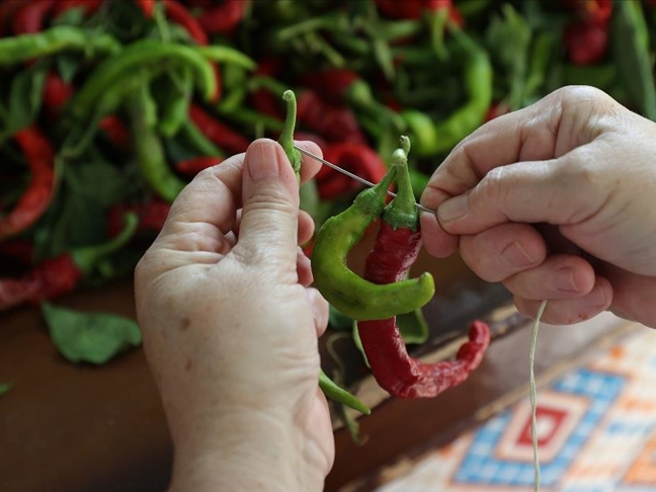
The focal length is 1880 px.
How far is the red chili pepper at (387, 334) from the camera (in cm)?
76.2
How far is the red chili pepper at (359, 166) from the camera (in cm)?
93.1
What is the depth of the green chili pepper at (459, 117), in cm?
98.1
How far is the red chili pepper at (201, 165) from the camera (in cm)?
92.4
